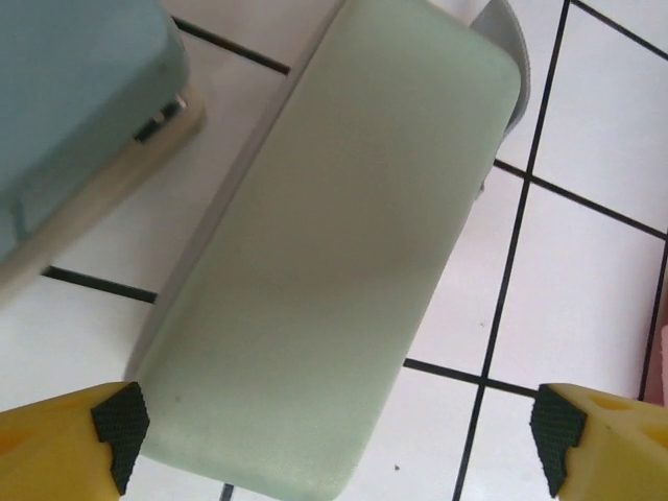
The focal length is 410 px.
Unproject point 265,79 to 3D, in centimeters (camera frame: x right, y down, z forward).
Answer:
(-2.6, -6.8, 16.3)

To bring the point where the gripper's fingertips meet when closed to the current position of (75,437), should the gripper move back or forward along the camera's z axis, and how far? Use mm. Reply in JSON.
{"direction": "back", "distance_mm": 23}

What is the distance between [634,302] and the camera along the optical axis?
0.711 ft

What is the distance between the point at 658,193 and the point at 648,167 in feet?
0.051

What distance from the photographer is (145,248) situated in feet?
0.484

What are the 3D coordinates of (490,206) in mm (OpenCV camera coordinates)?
(74, -22, 192)

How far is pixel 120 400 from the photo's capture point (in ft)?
0.277

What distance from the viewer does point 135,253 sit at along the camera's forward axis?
14.6 cm

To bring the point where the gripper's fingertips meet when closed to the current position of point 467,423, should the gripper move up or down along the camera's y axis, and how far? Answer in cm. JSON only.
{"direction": "down", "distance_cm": 4.2}

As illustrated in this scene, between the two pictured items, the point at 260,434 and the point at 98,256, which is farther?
the point at 98,256

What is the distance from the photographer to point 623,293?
8.46 inches

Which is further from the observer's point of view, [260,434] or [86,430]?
[260,434]

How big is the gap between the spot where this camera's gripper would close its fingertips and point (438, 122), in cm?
8.8

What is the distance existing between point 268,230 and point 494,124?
0.080 metres

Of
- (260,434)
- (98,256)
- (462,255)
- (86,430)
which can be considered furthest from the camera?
(462,255)

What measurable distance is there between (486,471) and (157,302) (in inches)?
6.33

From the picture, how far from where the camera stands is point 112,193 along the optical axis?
14.4 cm

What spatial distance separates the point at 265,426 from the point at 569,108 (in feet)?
0.683

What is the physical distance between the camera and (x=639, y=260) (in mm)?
219

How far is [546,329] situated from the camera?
7.83 inches

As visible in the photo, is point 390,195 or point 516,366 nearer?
point 390,195

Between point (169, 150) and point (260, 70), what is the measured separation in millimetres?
49

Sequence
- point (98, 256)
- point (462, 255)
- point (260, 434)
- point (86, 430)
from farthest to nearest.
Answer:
point (462, 255) > point (98, 256) > point (260, 434) > point (86, 430)

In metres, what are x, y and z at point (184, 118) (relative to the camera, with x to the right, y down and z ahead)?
(-0.053, -0.048, 0.147)

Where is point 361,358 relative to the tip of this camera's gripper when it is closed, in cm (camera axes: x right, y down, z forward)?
(0.7, -0.3, 2.8)

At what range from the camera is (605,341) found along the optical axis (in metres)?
0.210

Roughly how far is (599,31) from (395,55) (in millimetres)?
165
